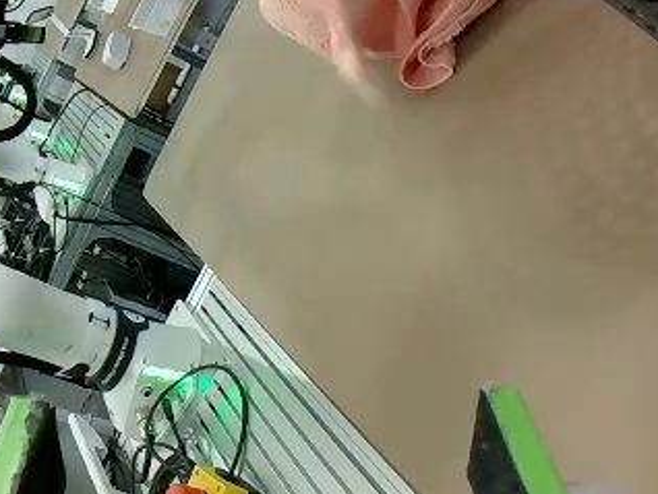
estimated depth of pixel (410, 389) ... 58 cm
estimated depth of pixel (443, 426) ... 54 cm
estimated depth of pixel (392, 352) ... 61 cm
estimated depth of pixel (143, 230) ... 202 cm
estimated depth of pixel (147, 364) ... 108 cm
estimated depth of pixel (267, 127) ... 95 cm
